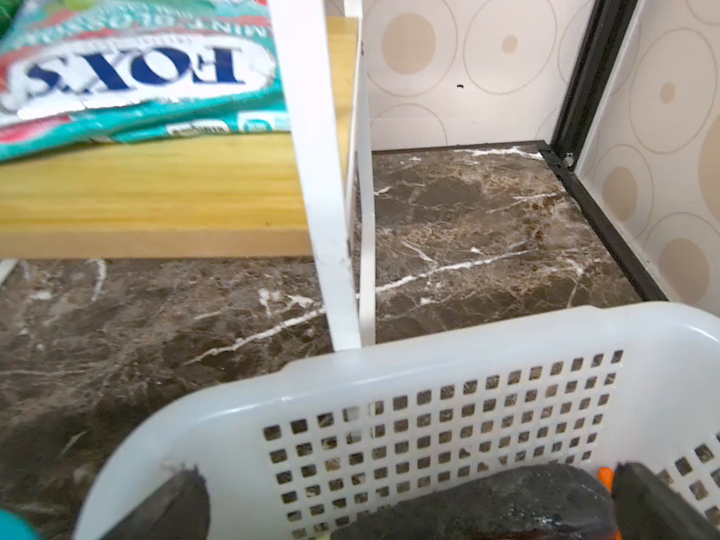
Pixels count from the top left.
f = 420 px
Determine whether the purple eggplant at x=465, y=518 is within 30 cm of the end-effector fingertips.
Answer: yes
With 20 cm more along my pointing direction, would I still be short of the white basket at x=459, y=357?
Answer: no
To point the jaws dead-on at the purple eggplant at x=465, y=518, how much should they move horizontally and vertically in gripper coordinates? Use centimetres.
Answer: Move the gripper 2.6 cm to the right and 9.8 cm down.
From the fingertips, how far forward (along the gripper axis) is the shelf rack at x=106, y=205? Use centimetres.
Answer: 6.8 cm or so.
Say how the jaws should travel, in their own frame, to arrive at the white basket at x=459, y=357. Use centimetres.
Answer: The fingertips will meet the white basket at x=459, y=357 after a gripper-frame move of 2.2 cm to the right, 2.8 cm down and 7.4 cm forward.
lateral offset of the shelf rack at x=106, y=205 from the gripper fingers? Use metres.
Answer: 0.099 m to the left.
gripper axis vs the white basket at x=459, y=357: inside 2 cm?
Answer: no
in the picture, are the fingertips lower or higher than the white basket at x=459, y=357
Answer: In the picture, the fingertips appear lower than the white basket at x=459, y=357.
